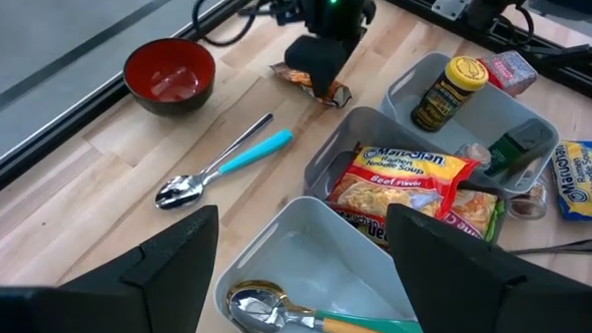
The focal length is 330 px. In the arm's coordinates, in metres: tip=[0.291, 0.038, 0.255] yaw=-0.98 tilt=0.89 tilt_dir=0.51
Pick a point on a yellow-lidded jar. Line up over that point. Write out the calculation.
Yellow-lidded jar: at (447, 92)
Going straight down, the gripper lands at: (262, 305)
Error right in the image ≈ 0.231 m
Error up in the image ≈ 0.246 m
Image right, in the arm's axes = (cos(yaw), sin(yaw)) = (cos(-0.98), sin(-0.98)) = (0.557, -0.830)
Image up, in the arm's axes = (-sin(yaw), cos(yaw)) = (0.830, 0.557)
Move = error right * image right + error up * image up = 0.231 * (0.557, -0.830) + 0.246 * (0.830, 0.557) = (0.333, -0.055) m
New position = tip + move = (0.291, 0.038) + (0.333, -0.055) = (0.624, -0.017) m
Distance to move = sqrt(0.333^2 + (-0.055)^2) = 0.338 m
Lined up before moving (within 0.02 m)? 0.338 >= 0.02, so no
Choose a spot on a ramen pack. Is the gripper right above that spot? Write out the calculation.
Ramen pack: at (402, 179)
Going straight down, the gripper lands at: (262, 305)
Error right in the image ≈ 0.146 m
Error up in the image ≈ 0.120 m
Image right, in the arm's axes = (cos(yaw), sin(yaw)) = (cos(-0.98), sin(-0.98)) = (0.557, -0.830)
Image up, in the arm's axes = (-sin(yaw), cos(yaw)) = (0.830, 0.557)
Move = error right * image right + error up * image up = 0.146 * (0.557, -0.830) + 0.120 * (0.830, 0.557) = (0.181, -0.054) m
New position = tip + move = (0.291, 0.038) + (0.181, -0.054) = (0.472, -0.016) m
Distance to move = sqrt(0.181^2 + (-0.054)^2) = 0.189 m
Lined up (within 0.02 m)? 0.189 >= 0.02, so no
